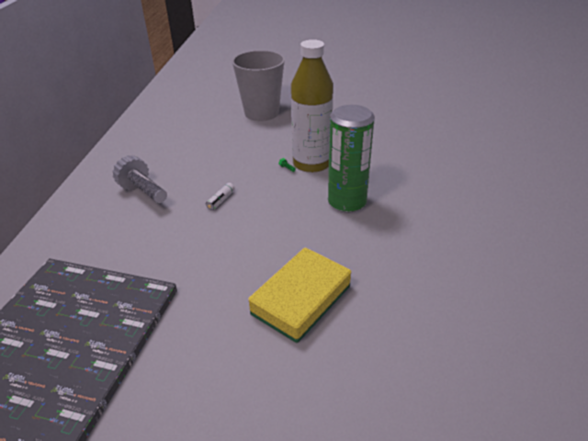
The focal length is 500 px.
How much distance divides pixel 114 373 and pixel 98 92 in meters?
1.207

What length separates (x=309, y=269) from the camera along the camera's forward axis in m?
0.542

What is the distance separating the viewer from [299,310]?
497 millimetres

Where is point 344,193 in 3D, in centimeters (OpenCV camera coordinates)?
(6.5, -3.5, 63.7)

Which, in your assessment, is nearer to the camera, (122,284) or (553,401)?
(553,401)

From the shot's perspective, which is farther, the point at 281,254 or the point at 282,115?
the point at 282,115

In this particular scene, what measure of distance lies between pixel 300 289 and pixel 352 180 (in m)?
0.174

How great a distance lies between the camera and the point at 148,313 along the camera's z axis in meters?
0.516

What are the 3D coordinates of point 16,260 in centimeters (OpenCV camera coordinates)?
(-33.6, 4.8, 60.0)

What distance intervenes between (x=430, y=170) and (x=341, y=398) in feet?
1.322

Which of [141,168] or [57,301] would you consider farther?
[141,168]

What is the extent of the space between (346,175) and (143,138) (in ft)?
1.265

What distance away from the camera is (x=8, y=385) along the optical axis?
0.453 m

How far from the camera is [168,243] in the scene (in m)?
0.620

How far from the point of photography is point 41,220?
659 mm

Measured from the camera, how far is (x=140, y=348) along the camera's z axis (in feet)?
1.616

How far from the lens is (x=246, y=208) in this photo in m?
0.673

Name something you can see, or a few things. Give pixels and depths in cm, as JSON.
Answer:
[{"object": "bolt", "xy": [135, 176], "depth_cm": 68.0}, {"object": "bottle", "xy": [311, 109], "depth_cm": 67.3}, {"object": "battery", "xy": [220, 197], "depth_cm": 67.3}, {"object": "sponge", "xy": [299, 294], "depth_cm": 51.4}]
